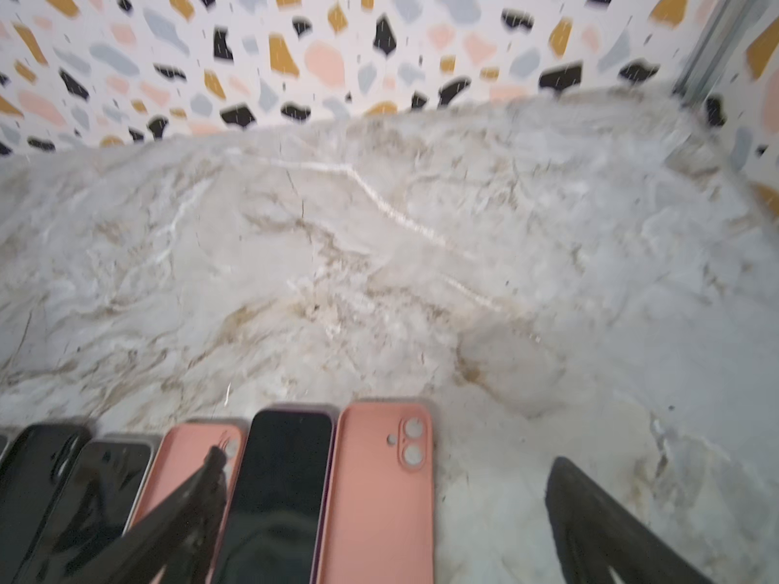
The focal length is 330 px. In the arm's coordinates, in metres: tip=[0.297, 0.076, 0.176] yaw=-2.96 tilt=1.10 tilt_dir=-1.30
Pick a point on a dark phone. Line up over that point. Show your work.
Dark phone: at (32, 473)
Spot straight below the gripper: (422, 512)
Gap right in the image ~ -0.329 m
Gap up in the image ~ 0.031 m
Image right, in the arm's axes = (cos(yaw), sin(yaw)) = (cos(-2.96), sin(-2.96)) = (-0.984, -0.181)
Image up, in the arm's axes = (-sin(yaw), cos(yaw)) = (0.181, -0.984)
Move = gap right * image right + gap up * image up = -0.329 * (-0.984, -0.181) + 0.031 * (0.181, -0.984) = (0.329, 0.029) m
New position = tip + move = (0.297, 0.076) + (0.329, 0.029) = (0.626, 0.105) m
Distance to move = sqrt(0.329**2 + 0.029**2) = 0.330 m
Lined up to begin with (within 0.02 m)? 0.330 >= 0.02, so no
